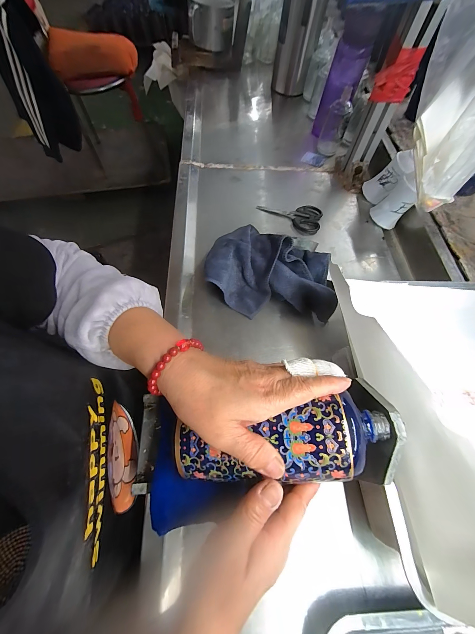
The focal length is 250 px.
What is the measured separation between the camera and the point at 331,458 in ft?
0.637

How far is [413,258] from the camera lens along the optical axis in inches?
20.82

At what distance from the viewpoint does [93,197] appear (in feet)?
4.791

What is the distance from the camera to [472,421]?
30.4 cm

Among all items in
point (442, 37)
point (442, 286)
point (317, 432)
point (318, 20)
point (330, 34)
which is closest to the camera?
point (317, 432)

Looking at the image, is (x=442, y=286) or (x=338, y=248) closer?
(x=442, y=286)

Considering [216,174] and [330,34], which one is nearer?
[216,174]

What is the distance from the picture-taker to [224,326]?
40.0cm

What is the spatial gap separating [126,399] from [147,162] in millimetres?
1663

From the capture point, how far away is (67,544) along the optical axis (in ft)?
0.511

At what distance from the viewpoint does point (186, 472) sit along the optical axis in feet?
0.723

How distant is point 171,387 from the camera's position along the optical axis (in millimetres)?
198

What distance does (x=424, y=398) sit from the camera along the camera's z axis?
0.714ft

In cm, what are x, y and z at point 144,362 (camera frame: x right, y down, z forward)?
(-8.0, 3.9, 21.1)

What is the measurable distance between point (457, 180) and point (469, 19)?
13.5 centimetres

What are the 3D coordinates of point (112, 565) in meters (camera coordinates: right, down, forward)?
(-0.121, 0.242, 0.241)

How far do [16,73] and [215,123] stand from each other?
95.3cm

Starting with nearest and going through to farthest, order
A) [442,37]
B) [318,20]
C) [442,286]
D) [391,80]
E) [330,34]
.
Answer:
[442,37]
[442,286]
[391,80]
[318,20]
[330,34]

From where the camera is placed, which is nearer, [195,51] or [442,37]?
[442,37]

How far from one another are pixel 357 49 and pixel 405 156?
0.251 meters

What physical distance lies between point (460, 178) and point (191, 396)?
1.167 ft

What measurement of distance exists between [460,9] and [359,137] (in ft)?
1.010

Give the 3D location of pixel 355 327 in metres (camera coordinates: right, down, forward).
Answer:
(0.128, 0.012, 0.268)
